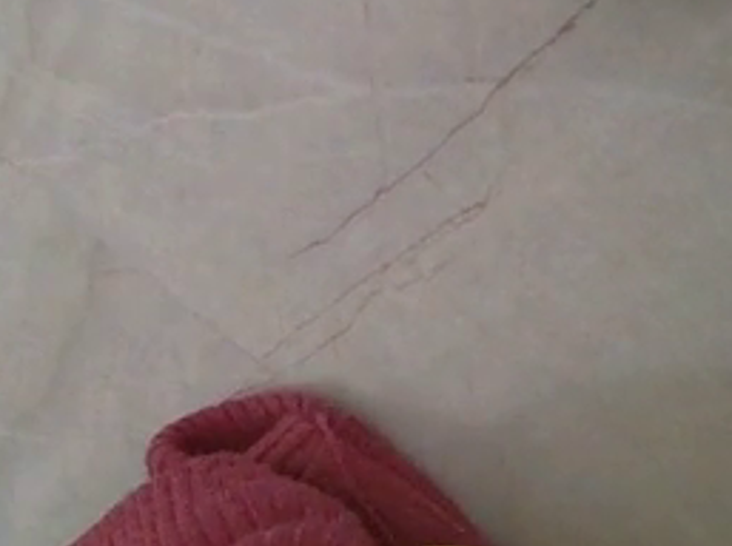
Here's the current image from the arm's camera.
Report the depth value at point x=46, y=544. Use meters. Answer in JSON.
=> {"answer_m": 0.131}
How much more distant than point x=306, y=425 is point x=35, y=501 in meters? Answer in JSON.
=> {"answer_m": 0.024}
does point x=44, y=4 sit closer to the lens than point x=237, y=533 does
Answer in JSON.
=> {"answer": false}
